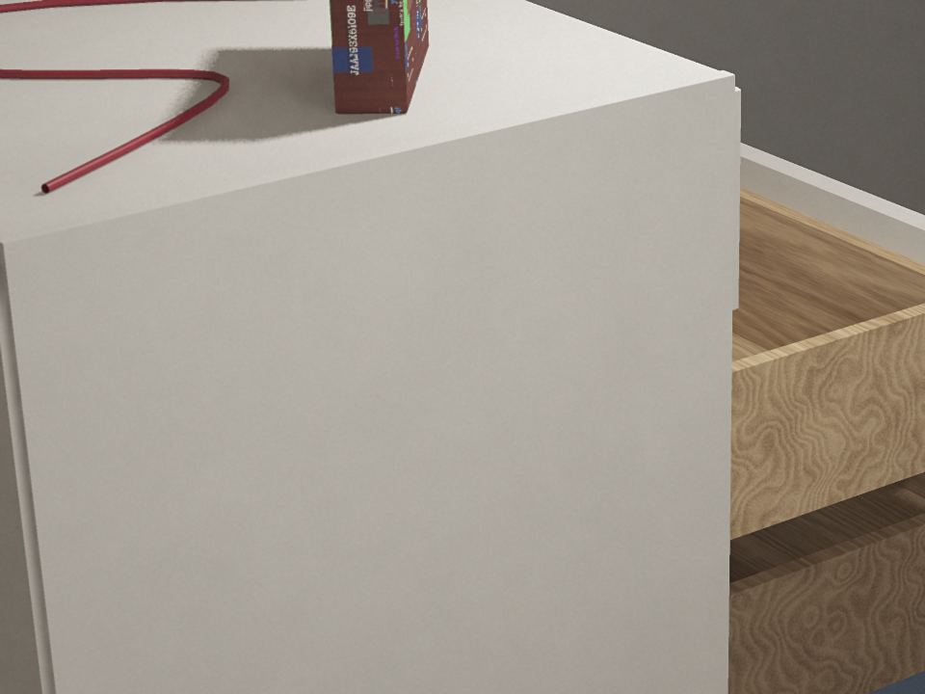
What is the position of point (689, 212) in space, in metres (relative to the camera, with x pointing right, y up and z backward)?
(0.084, 0.050, -0.883)

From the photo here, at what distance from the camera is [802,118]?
1.932 metres

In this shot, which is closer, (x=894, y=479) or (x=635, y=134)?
(x=635, y=134)

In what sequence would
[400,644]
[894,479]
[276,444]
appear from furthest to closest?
1. [894,479]
2. [400,644]
3. [276,444]

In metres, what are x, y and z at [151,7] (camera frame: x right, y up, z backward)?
(-0.130, 0.142, -0.992)

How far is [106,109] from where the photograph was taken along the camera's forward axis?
862mm

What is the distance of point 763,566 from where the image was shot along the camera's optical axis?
1149mm

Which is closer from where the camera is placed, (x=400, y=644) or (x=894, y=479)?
(x=400, y=644)

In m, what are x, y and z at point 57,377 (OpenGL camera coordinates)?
(-0.130, -0.010, -0.761)

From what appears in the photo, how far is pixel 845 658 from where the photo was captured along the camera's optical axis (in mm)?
1030

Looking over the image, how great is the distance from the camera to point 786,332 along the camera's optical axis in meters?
1.121

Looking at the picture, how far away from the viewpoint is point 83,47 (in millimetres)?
939

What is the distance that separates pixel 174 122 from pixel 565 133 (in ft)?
0.452

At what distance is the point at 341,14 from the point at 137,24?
0.164m

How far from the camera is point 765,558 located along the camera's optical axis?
115.6cm

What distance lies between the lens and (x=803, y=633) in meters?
1.010

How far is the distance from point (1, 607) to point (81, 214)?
5.85 inches

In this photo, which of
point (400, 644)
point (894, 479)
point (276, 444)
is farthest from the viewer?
point (894, 479)

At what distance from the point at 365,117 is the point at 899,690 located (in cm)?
72.6

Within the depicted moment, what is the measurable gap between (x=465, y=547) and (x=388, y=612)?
0.124 ft

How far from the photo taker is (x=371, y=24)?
833 millimetres

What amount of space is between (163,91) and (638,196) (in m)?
0.180
